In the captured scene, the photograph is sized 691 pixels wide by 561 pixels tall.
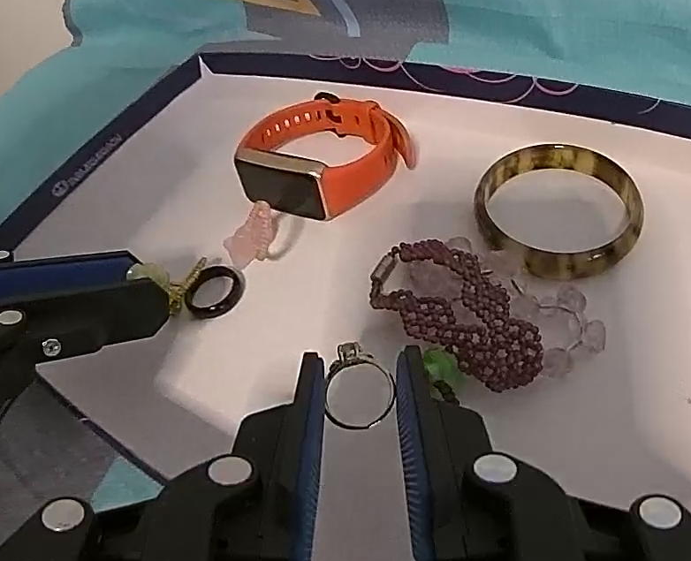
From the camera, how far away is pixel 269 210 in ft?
0.695

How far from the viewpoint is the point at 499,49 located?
28.7 centimetres

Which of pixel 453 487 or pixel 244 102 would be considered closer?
pixel 453 487

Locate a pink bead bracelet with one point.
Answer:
[260, 237]

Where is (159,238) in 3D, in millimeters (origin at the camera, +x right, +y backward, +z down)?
(-80, -224, -17)

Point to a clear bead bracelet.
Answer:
(575, 321)

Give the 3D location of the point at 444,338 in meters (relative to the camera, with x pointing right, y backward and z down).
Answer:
(0.028, -0.150, 0.017)

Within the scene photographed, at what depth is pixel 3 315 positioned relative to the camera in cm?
11.6

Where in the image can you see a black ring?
[214, 290]

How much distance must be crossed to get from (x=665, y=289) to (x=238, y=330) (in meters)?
0.144

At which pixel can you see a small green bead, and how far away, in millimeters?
[442,366], 144 millimeters

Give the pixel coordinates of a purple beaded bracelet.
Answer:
(460, 308)

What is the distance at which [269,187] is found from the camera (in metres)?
0.208

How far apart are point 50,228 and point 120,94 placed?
15.8 centimetres

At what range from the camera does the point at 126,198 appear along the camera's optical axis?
0.793 feet

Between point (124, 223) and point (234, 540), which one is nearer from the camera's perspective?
point (234, 540)

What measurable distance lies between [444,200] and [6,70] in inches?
34.97

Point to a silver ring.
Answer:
(358, 395)

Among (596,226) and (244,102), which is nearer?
(596,226)

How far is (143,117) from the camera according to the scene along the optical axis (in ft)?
0.868

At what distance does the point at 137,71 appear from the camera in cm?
36.6

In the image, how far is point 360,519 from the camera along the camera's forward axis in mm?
134

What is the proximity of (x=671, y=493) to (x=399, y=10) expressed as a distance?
0.995ft
